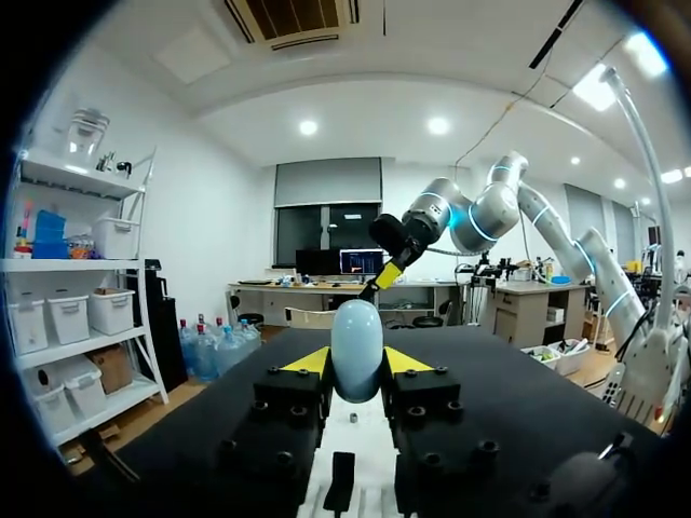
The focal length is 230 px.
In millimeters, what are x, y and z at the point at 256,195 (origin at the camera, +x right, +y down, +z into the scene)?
(-1477, -1003, 3039)

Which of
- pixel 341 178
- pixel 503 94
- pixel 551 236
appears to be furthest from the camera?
pixel 341 178

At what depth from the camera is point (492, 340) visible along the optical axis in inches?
20.96

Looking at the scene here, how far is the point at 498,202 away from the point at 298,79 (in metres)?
1.95

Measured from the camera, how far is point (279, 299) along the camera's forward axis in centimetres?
298.0

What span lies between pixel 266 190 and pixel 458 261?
295.4 cm

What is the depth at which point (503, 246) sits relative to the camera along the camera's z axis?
273.6 centimetres

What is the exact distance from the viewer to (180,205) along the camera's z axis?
1.64m

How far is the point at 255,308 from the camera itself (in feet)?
9.79

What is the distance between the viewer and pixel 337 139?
96.85 inches

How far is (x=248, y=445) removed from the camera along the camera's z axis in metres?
0.04

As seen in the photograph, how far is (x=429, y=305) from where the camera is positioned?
2664 mm

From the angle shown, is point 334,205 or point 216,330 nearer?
point 216,330

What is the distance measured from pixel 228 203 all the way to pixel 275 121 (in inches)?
45.07

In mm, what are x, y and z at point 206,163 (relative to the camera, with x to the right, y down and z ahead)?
(-1632, -1094, 1916)

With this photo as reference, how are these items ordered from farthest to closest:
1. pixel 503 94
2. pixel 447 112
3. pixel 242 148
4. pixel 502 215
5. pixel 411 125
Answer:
pixel 242 148
pixel 411 125
pixel 447 112
pixel 503 94
pixel 502 215

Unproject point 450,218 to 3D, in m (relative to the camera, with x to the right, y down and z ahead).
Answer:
(0.218, -0.104, 0.486)

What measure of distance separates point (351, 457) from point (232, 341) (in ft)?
5.46

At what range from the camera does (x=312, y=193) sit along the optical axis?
3.13 metres

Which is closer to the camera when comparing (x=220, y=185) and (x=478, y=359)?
(x=478, y=359)

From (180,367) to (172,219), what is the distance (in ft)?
4.20

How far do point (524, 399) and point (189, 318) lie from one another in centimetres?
243.4

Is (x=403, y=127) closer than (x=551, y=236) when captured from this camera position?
No
